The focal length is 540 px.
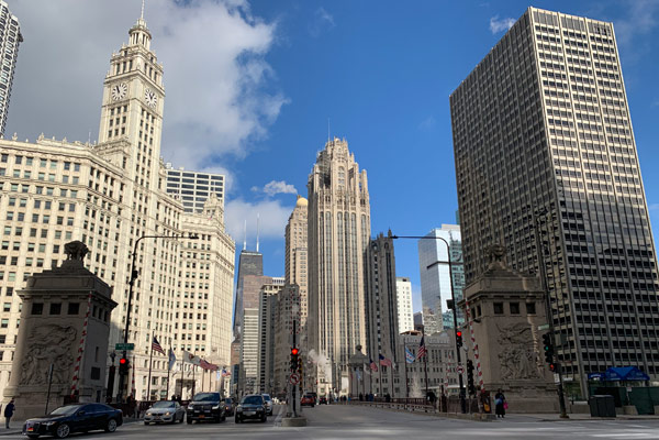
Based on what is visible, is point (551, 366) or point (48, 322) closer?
point (551, 366)

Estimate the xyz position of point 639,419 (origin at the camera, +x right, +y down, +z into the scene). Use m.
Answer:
(17.78, 11.42, 30.86)

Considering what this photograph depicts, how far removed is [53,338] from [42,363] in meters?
1.89

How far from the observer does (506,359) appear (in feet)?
129

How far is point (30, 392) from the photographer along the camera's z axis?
38875 millimetres

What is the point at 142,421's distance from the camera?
122 feet

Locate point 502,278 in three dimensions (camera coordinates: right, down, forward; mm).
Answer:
(13239, 4497, 41219)

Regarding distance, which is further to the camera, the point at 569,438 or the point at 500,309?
the point at 500,309

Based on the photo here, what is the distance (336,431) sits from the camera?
894 inches

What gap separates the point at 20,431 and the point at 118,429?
445 centimetres

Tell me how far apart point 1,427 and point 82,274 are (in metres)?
14.8

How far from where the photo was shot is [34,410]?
37.7 m

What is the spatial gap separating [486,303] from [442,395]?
7550 mm

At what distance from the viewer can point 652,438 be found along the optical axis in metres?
17.1

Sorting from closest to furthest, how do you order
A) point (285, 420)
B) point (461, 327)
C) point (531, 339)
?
point (285, 420), point (531, 339), point (461, 327)

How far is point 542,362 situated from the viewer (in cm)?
3966

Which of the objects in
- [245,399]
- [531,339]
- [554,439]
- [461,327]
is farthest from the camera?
[461,327]

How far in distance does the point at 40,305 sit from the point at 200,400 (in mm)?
17007

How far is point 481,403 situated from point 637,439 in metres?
17.8

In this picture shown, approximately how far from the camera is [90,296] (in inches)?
1604

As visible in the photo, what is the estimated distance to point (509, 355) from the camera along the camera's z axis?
39.3 meters

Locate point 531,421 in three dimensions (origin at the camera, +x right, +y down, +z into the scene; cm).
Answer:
(1114, 1114, 2978)
